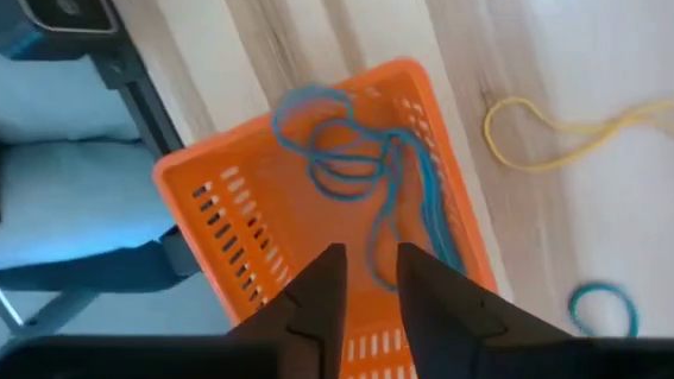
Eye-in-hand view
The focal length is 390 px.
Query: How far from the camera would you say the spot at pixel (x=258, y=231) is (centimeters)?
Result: Maybe 20.4 centimeters.
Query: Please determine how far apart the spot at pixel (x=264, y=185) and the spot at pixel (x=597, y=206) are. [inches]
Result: 6.5 inches
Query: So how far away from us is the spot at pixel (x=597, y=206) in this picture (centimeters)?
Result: It's 18.6 centimeters away.
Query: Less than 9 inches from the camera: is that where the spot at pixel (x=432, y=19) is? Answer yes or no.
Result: yes
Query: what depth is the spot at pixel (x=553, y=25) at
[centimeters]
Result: About 16.5 centimeters from the camera.
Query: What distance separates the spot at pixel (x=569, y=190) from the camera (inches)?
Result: Looks like 7.3 inches.
